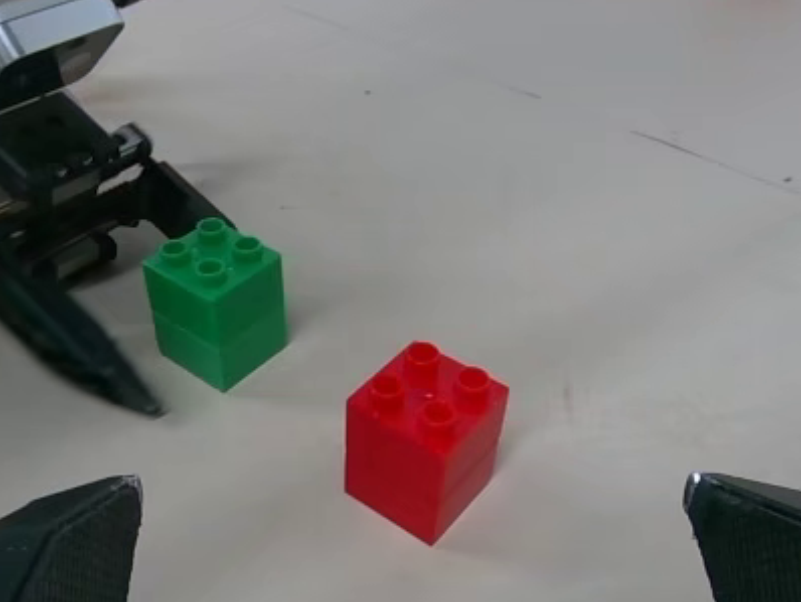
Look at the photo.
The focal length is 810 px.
### Check this for me: is the green cube @ (216, 290) wider than 7.4 cm?
no

### To place the green cube @ (216, 290) at the red cube @ (425, 419), which direction across the image would it travel, left or right?
right

### Which direction on screen, down or up, brings the red cube @ (425, 419) to the green cube @ (216, 290)?
up

